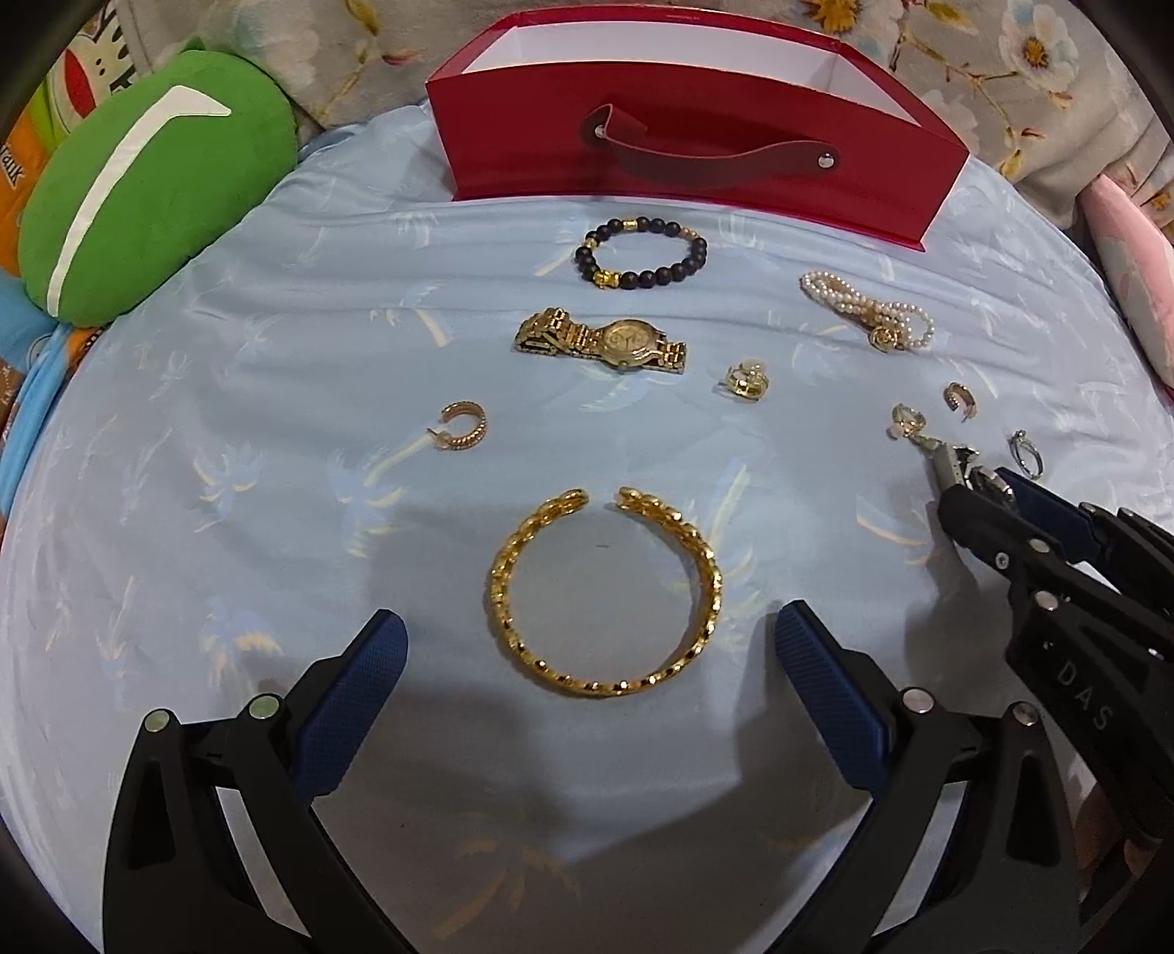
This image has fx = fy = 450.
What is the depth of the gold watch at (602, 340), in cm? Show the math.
Actual size ≈ 6.3 cm
Opposite edges: (519, 329), (685, 352)
Apparent size = √((685 − 519)² + (352 − 329)²) = 168 px
Depth = focal length × actual size ÷ apparent size = 450 × 6.3 ÷ 168 = 16.9 cm
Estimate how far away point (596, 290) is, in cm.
18.6
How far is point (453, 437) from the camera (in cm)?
14.6
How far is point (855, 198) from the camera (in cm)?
20.8
